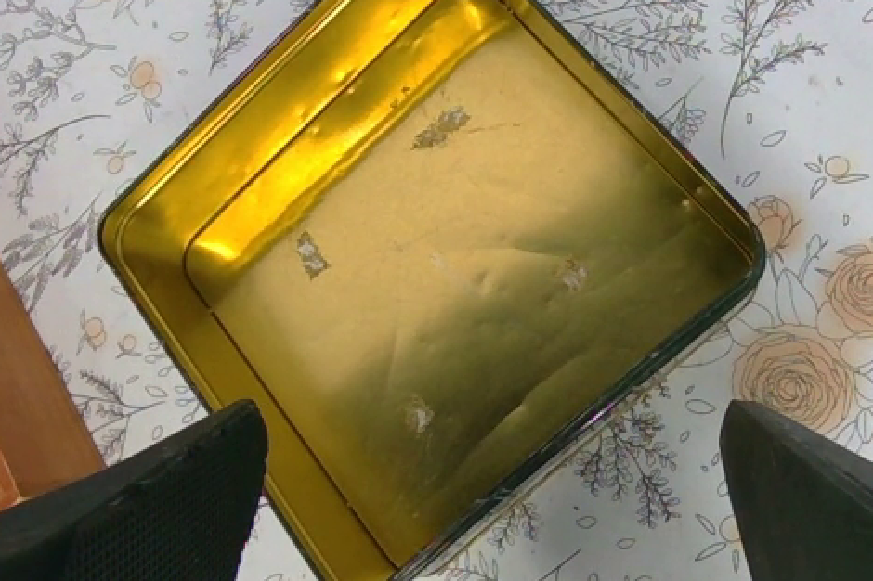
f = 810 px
<question>What's the z-distance of the gold-lined tin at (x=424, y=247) from the camera? Round it.</question>
<answer>The camera is 31cm from the gold-lined tin.</answer>
<question>Tell me the sideways offset of the gold-lined tin relative to the end effector. Round it.</question>
<answer>Best guess: 3cm left.</answer>
